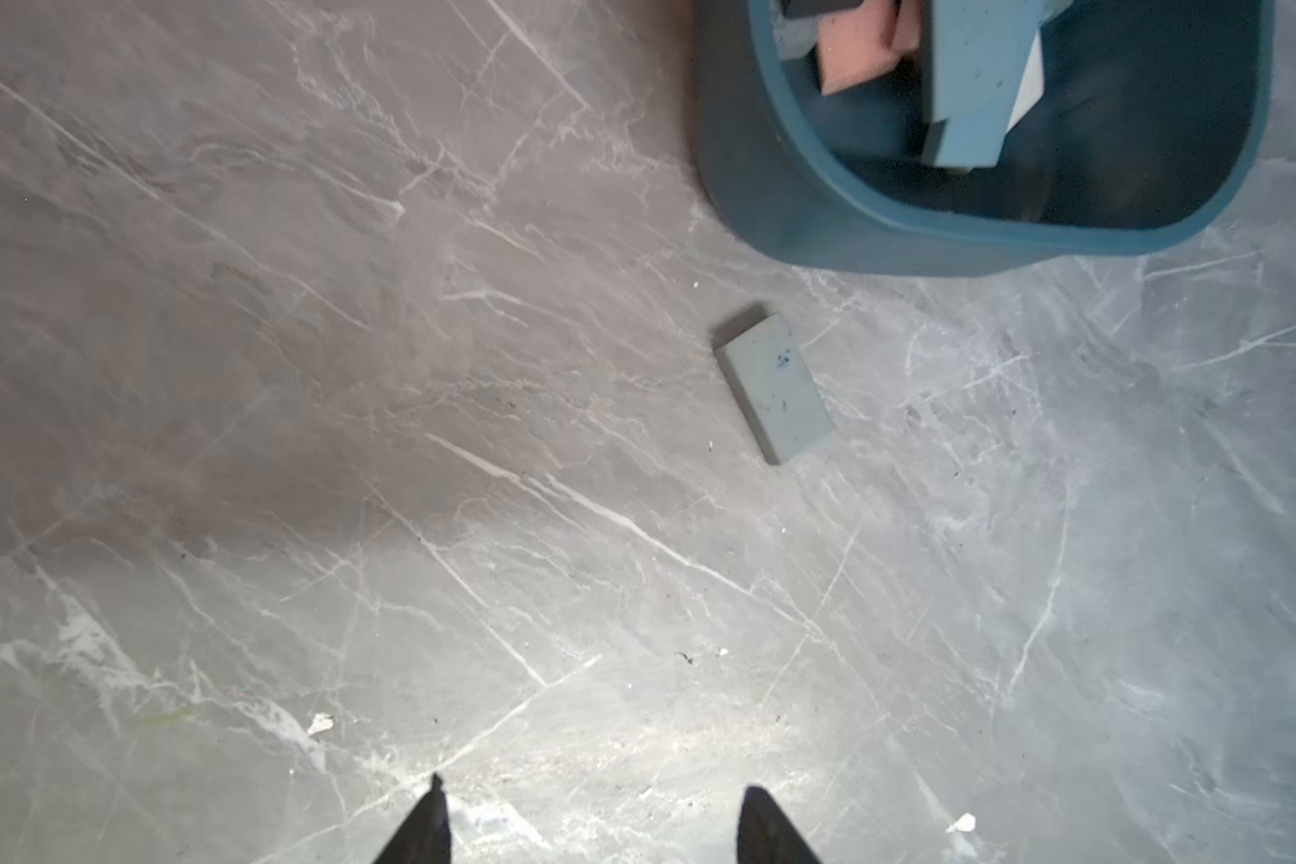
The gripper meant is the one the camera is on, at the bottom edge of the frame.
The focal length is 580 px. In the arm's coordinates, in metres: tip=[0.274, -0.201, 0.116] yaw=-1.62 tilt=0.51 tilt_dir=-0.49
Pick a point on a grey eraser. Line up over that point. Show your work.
Grey eraser: at (763, 364)
Where the gripper would land: (529, 651)
Gap right in the image ≈ 0.078 m
Gap up in the image ≈ 0.091 m
Image right, in the arm's axes = (cos(yaw), sin(yaw)) = (cos(-1.62), sin(-1.62)) = (-0.049, -0.999)
Image up, in the arm's axes = (-sin(yaw), cos(yaw)) = (0.999, -0.049)
Move = gap right × image right + gap up × image up = 0.078 × (-0.049, -0.999) + 0.091 × (0.999, -0.049) = (0.087, -0.082) m
Goal = tip + move = (0.274, -0.201) + (0.087, -0.082) = (0.361, -0.283) m
Distance to move = √(0.087² + (-0.082)²) = 0.120 m
Lined up before the move (within 0.02 m)? 0.120 ≥ 0.02, so no
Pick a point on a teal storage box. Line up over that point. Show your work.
Teal storage box: at (1125, 163)
Where the gripper would land: (529, 651)
Gap right in the image ≈ 0.197 m
Gap up in the image ≈ 0.154 m
Image right, in the arm's axes = (cos(yaw), sin(yaw)) = (cos(-1.62), sin(-1.62)) = (-0.049, -0.999)
Image up, in the arm's axes = (-sin(yaw), cos(yaw)) = (0.999, -0.049)
Move = gap right × image right + gap up × image up = 0.197 × (-0.049, -0.999) + 0.154 × (0.999, -0.049) = (0.144, -0.204) m
Goal = tip + move = (0.274, -0.201) + (0.144, -0.204) = (0.418, -0.405) m
Distance to move = √(0.144² + (-0.204)²) = 0.250 m
Lined up before the move (within 0.02 m)? 0.250 ≥ 0.02, so no
